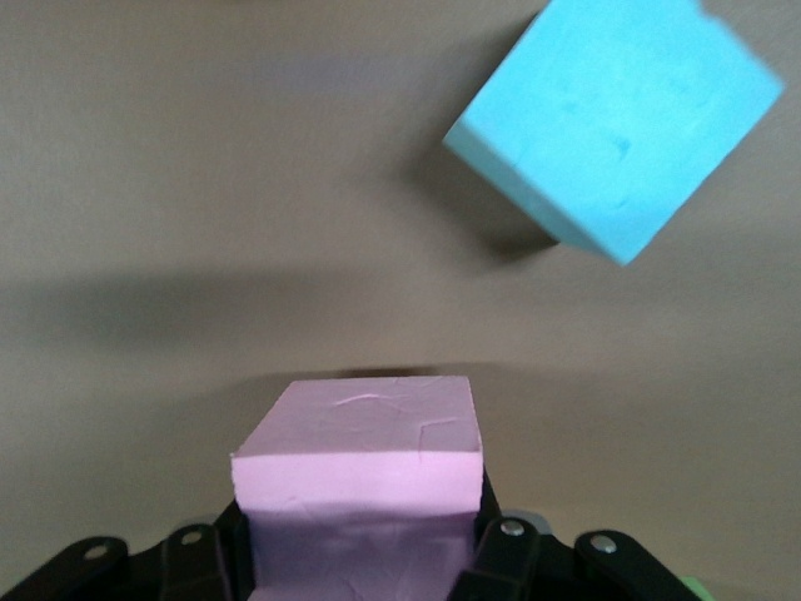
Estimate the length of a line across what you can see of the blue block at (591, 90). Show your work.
Physical size ≈ 6.1 cm
Edge pixels: (525, 33), (699, 183)
Size in the image = √((699 − 525)² + (183 − 33)²) = 230 px
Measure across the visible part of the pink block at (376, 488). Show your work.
Physical size ≈ 6.0 cm
Edge pixels: (235, 488), (481, 488)
Size in the image = 481 − 235 = 246 px
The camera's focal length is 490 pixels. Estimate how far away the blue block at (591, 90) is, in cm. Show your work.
Depth = focal length × physical size ÷ size in the image = 490 × 6.1 ÷ 230 = 13.0 cm
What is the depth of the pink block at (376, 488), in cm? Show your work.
Depth = focal length × physical size ÷ size in the image = 490 × 6.0 ÷ 246 = 12.0 cm
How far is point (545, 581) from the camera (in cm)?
10.2
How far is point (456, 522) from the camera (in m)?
0.116
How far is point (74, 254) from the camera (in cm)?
19.7
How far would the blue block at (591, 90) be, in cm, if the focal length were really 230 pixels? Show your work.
Depth = focal length × physical size ÷ size in the image = 230 × 6.1 ÷ 230 = 6.1 cm
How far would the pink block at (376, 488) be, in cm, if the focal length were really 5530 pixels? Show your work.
Depth = focal length × physical size ÷ size in the image = 5530 × 6.0 ÷ 246 = 134.9 cm
